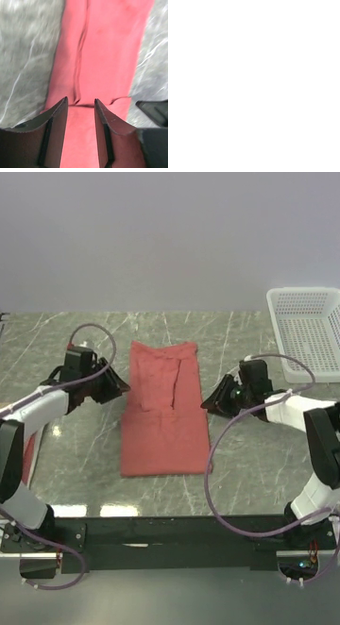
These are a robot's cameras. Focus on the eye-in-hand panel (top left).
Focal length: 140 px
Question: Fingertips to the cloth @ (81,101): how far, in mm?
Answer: Approx. 93 mm.

